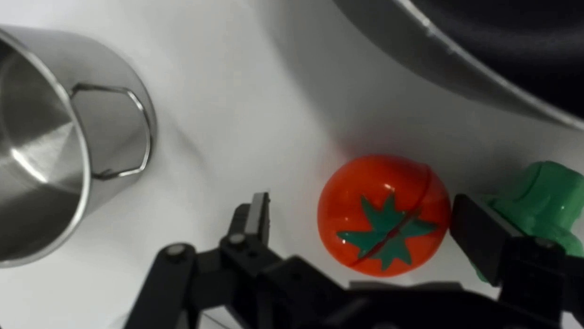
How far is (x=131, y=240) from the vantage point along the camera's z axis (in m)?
0.210

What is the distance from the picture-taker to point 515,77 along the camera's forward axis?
152 millimetres

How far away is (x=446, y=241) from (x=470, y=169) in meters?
0.043

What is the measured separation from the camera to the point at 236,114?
18.3cm

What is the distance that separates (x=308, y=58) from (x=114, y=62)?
3.72 inches

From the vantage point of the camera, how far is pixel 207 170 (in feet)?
0.633

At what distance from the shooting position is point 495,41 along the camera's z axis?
0.511ft

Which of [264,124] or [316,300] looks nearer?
[316,300]

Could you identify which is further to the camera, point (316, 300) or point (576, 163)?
point (576, 163)

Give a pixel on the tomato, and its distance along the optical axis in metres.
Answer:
[383, 215], 0.143 metres

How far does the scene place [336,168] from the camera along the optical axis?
18.6cm

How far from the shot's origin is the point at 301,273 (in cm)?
9.3

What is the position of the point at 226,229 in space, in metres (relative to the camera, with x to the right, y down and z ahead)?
(-0.038, 0.038, 0.203)

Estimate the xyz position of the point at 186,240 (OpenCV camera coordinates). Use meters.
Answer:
(-0.063, 0.045, 0.207)

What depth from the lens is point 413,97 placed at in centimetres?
17.2

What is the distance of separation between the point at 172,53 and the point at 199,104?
2.9 centimetres

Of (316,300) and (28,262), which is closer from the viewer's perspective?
(316,300)

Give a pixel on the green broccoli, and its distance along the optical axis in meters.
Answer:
(550,199), 0.143 meters

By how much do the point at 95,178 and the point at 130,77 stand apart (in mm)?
67
